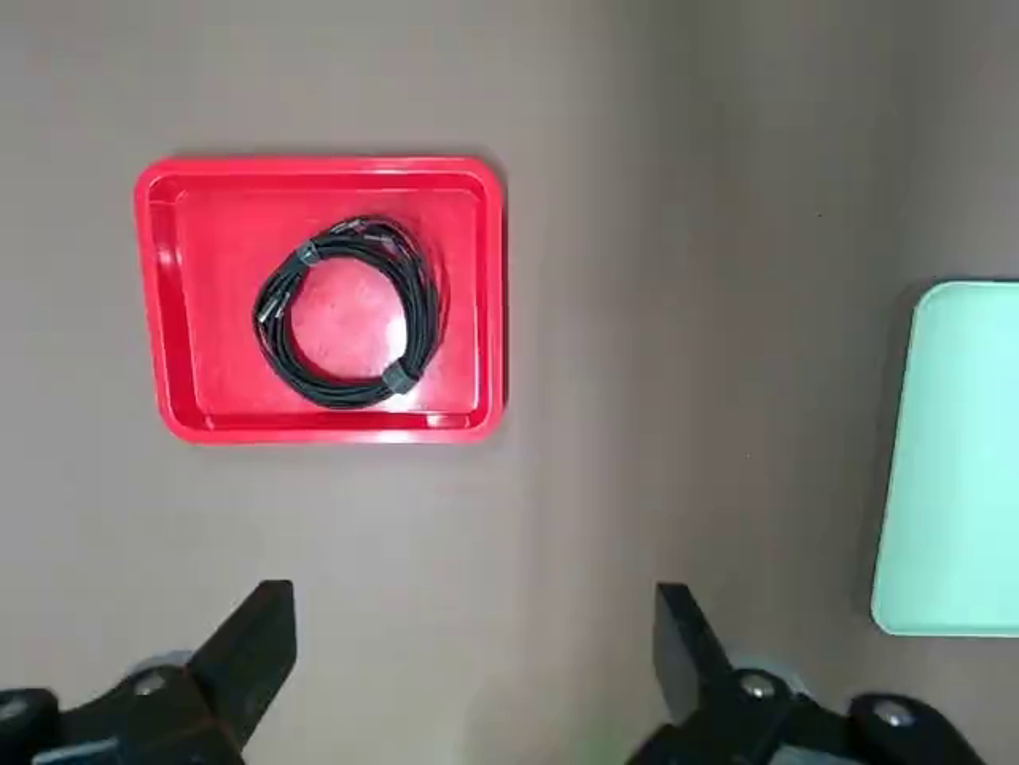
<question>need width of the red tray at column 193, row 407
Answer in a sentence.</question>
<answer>The real-world width of the red tray at column 193, row 407 is close to 13.2 in.</answer>
